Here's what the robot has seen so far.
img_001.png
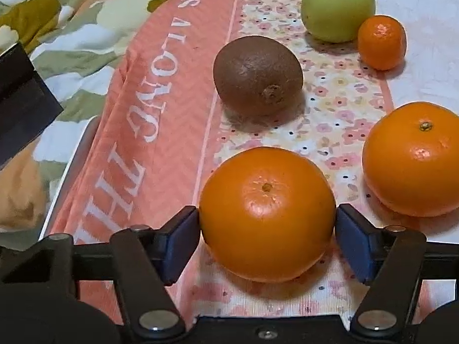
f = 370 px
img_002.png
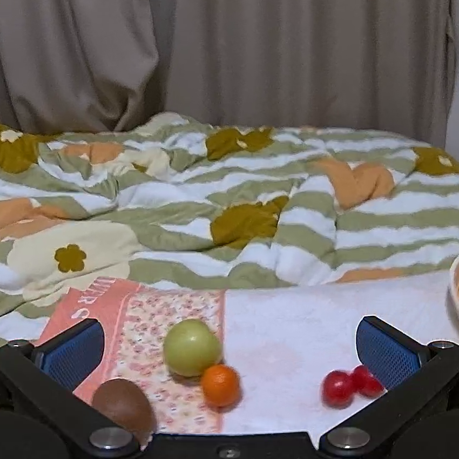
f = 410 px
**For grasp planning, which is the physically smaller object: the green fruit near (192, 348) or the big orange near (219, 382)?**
big orange

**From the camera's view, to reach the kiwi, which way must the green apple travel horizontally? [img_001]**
left

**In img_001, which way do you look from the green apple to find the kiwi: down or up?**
down

